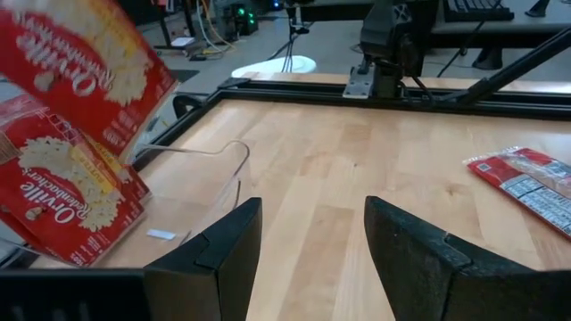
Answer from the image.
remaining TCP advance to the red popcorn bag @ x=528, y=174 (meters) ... 0.24
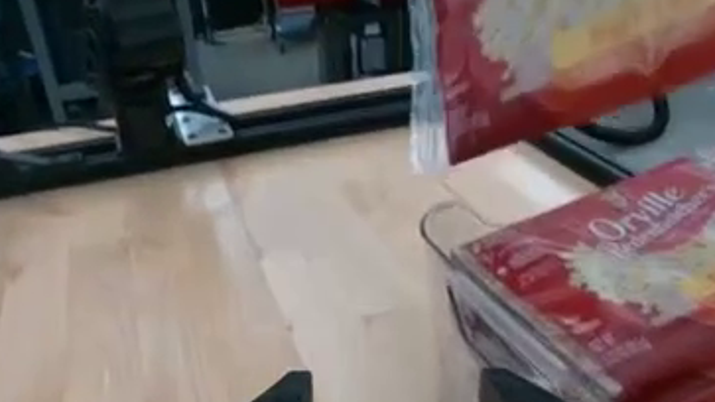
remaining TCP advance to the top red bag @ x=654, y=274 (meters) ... 0.13
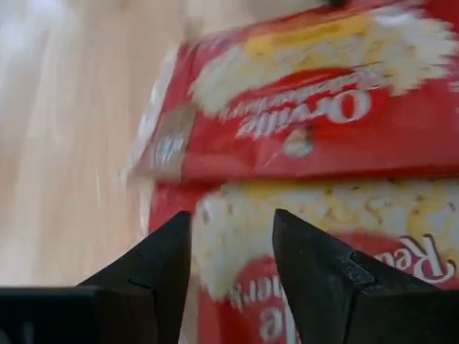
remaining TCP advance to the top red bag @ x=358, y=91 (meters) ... 0.04
